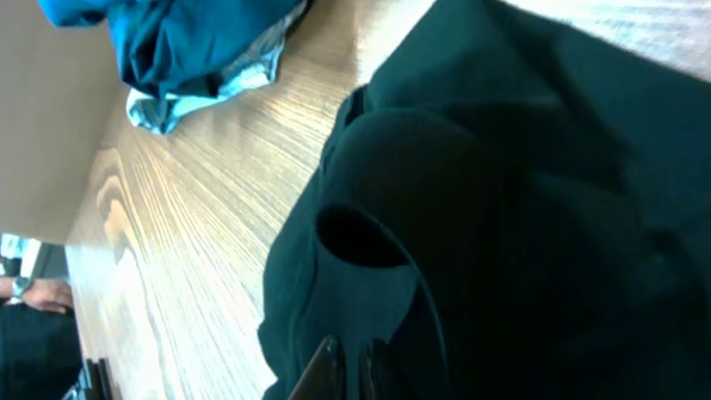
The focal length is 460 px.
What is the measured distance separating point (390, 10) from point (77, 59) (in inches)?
26.45

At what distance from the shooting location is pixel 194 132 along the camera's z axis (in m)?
0.468

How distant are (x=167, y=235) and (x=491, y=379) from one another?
403 millimetres

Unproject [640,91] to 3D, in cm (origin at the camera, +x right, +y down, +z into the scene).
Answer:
(9.7, -3.7, 15.2)

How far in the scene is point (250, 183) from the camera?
0.358 m

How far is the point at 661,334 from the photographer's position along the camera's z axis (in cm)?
13.5

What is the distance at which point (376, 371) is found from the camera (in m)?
0.075

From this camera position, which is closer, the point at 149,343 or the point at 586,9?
the point at 586,9

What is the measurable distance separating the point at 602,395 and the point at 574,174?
7.0 centimetres

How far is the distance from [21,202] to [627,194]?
921mm

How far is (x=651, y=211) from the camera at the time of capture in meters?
0.142

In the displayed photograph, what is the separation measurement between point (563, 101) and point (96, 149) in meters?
0.836

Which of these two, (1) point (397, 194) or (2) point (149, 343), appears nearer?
(1) point (397, 194)

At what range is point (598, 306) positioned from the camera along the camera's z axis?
142 mm

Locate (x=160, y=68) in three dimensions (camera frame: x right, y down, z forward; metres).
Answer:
(-0.151, -0.102, 0.352)

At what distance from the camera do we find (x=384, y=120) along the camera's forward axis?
0.402 feet

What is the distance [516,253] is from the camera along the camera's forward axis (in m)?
0.144

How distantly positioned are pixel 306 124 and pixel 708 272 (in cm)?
24.2

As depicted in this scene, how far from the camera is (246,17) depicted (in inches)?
12.19

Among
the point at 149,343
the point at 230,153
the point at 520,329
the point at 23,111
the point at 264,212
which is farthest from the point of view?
the point at 23,111

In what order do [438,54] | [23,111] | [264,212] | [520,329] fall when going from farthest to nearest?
1. [23,111]
2. [264,212]
3. [438,54]
4. [520,329]

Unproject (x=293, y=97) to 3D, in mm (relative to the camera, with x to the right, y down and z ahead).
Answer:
(-46, -76, 336)

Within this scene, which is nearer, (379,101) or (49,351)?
(379,101)
